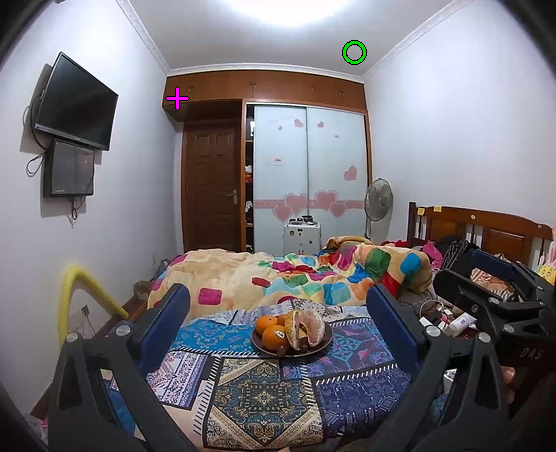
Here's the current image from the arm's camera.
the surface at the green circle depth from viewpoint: 167 cm.
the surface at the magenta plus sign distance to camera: 201 cm.
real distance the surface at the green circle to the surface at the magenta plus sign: 209 cm.
